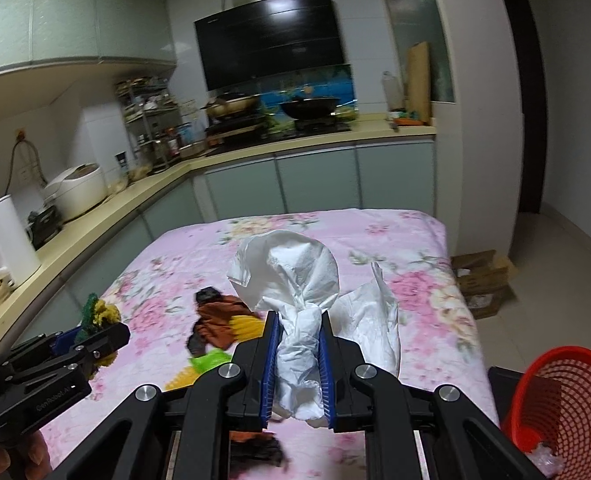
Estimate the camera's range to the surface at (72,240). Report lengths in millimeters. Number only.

580

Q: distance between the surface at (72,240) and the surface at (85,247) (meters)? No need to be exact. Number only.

0.05

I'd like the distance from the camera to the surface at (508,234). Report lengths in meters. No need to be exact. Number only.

0.95

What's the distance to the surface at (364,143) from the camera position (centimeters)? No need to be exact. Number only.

112

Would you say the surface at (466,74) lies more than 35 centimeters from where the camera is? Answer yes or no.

yes

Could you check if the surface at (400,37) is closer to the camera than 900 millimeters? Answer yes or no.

no

